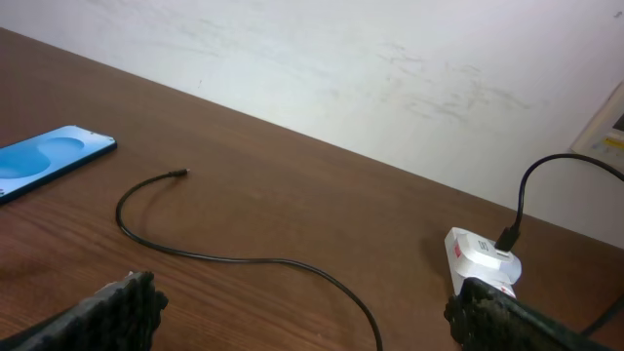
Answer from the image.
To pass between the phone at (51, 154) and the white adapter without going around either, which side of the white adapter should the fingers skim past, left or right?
Left

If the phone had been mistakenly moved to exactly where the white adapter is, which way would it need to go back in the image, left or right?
Left

